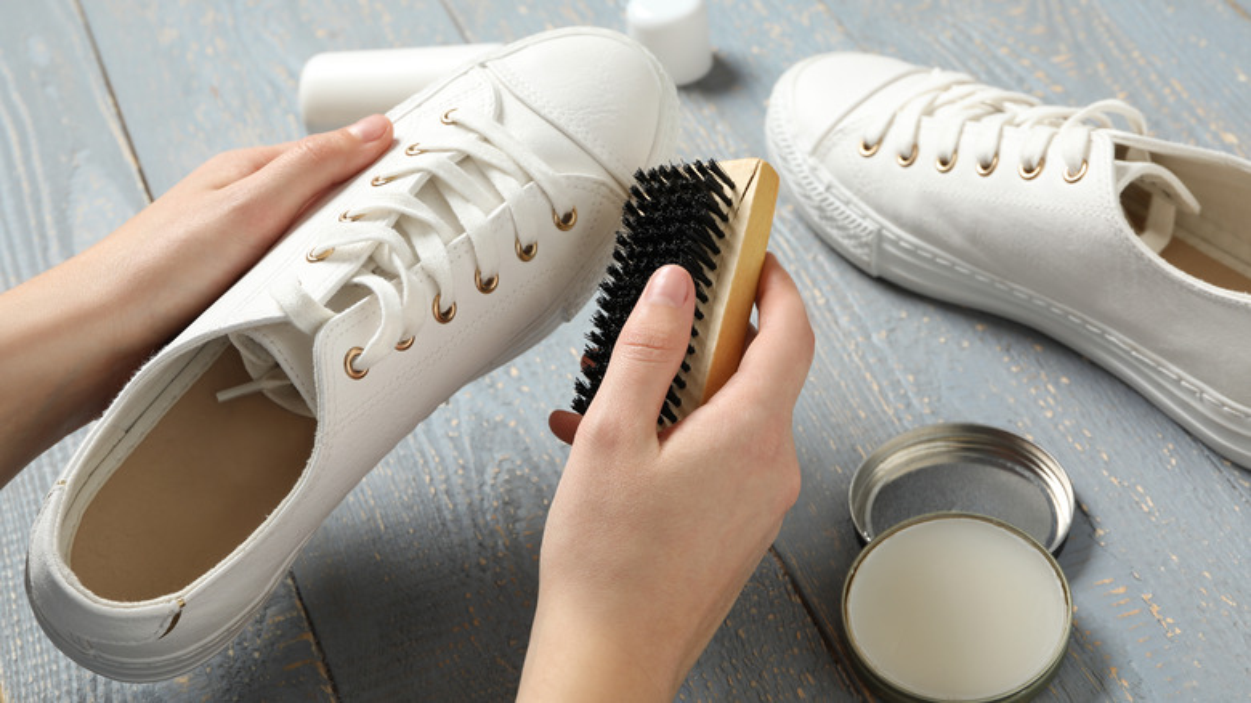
In the real world, how wide is the shoe cleaning brush seen at (701, 246)?
A: 20 mm
B: 45 mm

B

Next: overall length of the white sneaker held in hand seen at (345, 350).
A: 272 mm
B: 700 mm
C: 436 mm
D: 169 mm

A

How far away does the white sneaker held in hand seen at (345, 350) sit from the point where this was shot?
A: 3722 mm
B: 1032 mm
C: 1960 mm
D: 543 mm

D

From this vantage point, how far off is the shoe cleaning brush seen at (701, 246)?
A: 268 mm
B: 189 mm
C: 538 mm
D: 380 mm

C

How long is the tin lid seen at (963, 482) from one end to the other?
A: 11 mm
B: 40 mm
C: 21 mm
D: 75 mm

D

Please give distance of the tin lid seen at (963, 482) from the white sneaker held in hand seen at (345, 350).
A: 213 mm
B: 454 mm
C: 100 mm

A

